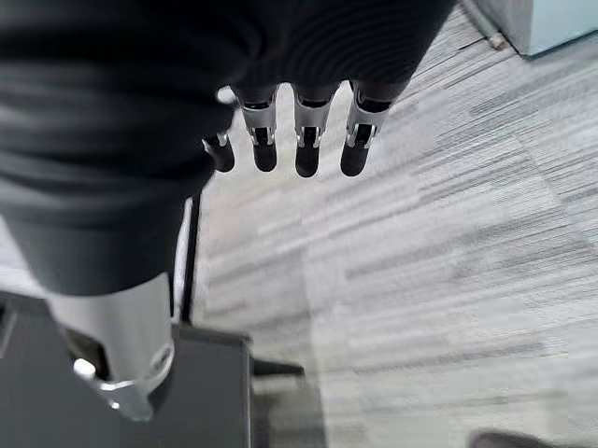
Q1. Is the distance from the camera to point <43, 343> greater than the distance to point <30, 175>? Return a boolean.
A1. True

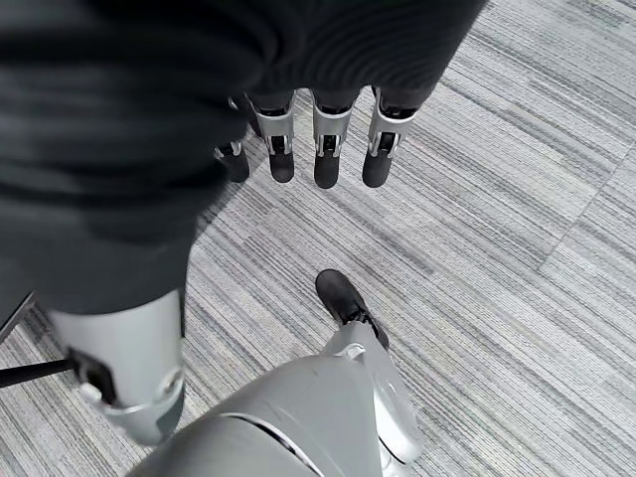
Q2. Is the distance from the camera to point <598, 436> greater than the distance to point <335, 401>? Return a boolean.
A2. True

